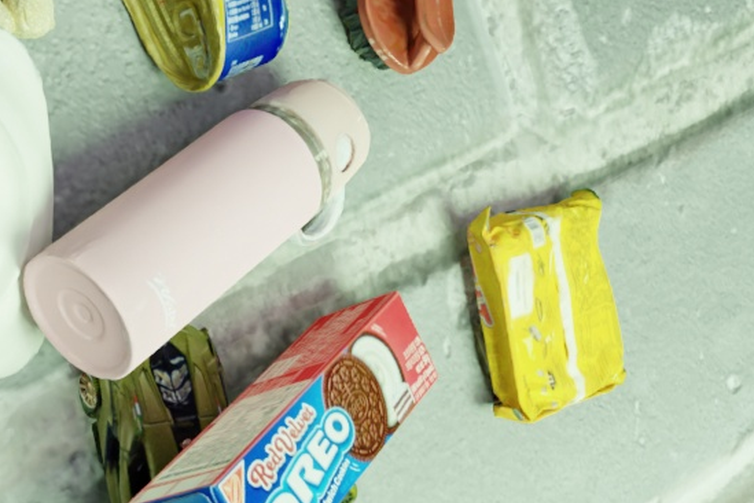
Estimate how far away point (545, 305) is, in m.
0.73
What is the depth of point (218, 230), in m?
0.58
